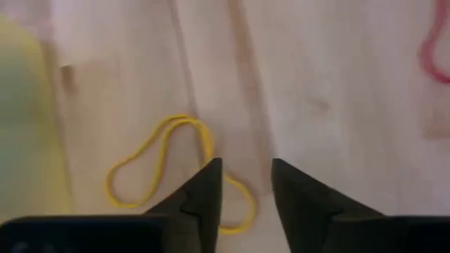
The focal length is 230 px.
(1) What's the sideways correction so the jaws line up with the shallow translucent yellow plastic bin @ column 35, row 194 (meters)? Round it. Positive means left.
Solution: +0.14
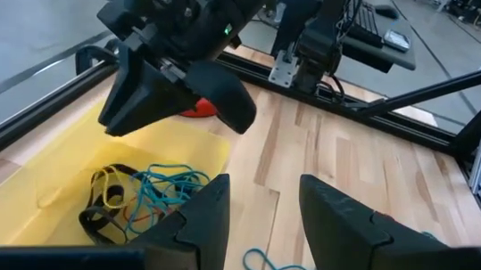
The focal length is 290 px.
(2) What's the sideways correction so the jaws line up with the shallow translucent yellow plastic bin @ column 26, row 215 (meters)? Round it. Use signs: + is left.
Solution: +0.24
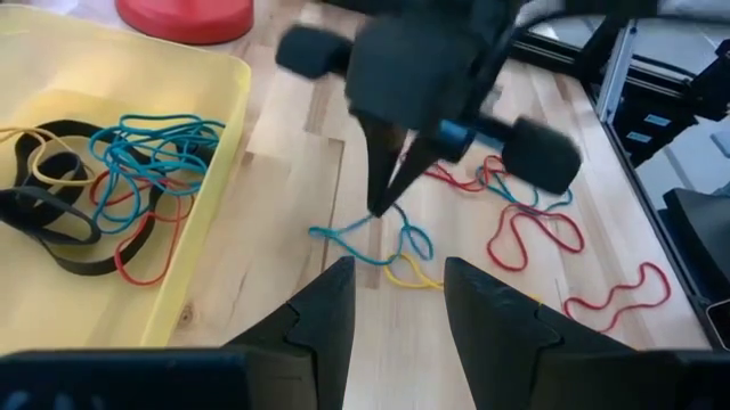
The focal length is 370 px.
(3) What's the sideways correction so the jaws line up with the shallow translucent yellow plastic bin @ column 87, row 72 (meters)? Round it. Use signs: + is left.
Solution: +0.25
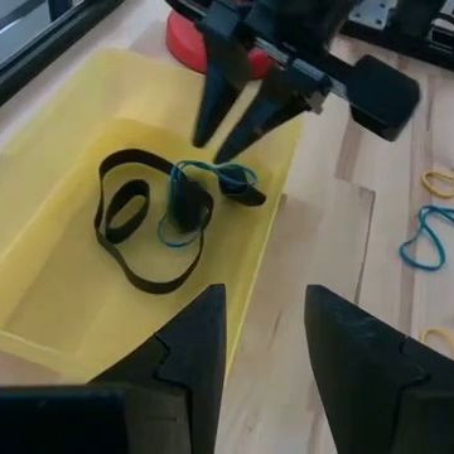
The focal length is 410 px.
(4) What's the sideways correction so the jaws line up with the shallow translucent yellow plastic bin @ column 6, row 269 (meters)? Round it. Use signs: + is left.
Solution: +0.17
